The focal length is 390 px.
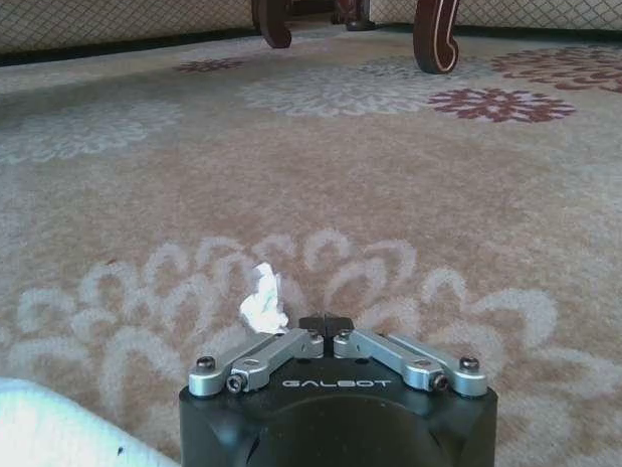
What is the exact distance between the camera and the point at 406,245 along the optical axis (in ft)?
1.020

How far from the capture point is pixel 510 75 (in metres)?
0.805

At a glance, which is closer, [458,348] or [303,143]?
[458,348]

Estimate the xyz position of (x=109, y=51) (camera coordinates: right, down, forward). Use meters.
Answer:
(-0.773, -0.695, 1.481)

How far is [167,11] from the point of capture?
1.489 meters

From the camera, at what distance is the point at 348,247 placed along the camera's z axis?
31.3cm

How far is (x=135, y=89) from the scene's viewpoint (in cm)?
88.0

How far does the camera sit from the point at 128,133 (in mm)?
595

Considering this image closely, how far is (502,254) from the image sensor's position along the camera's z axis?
0.296 metres

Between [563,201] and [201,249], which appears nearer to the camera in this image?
[201,249]

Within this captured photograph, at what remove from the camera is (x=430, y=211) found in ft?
1.157

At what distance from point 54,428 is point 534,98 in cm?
75.1

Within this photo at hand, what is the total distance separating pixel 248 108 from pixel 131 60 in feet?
2.881

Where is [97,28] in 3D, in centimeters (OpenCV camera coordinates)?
(-76.8, -73.8, 139.2)

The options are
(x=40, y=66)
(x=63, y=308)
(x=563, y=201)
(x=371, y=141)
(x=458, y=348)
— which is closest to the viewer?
(x=458, y=348)

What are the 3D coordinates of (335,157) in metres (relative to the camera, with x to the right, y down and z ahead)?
(0.028, -0.091, 0.471)

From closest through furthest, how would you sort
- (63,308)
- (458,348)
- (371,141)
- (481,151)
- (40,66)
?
(458,348) → (63,308) → (481,151) → (371,141) → (40,66)

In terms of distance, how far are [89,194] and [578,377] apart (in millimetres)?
447

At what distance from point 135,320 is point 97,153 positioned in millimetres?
364

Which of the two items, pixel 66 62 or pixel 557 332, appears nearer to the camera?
pixel 557 332

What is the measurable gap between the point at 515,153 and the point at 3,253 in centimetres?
52.6

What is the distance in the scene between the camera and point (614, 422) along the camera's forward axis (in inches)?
7.20

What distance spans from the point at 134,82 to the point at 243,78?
27.9 cm
